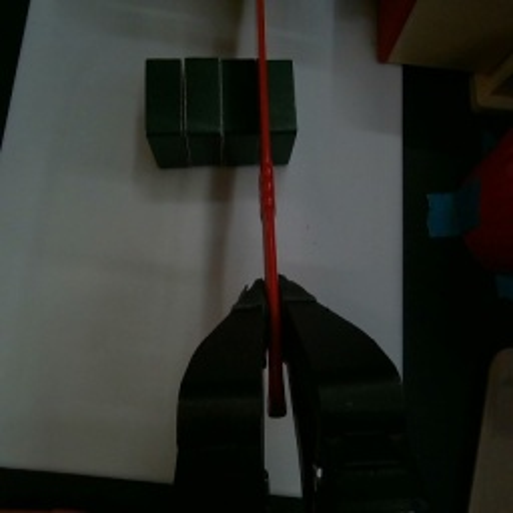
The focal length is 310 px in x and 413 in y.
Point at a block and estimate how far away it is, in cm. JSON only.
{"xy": [165, 121], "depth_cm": 18.3}
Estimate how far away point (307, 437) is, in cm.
10.3
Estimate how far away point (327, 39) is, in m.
0.251
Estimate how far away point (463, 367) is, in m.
0.224
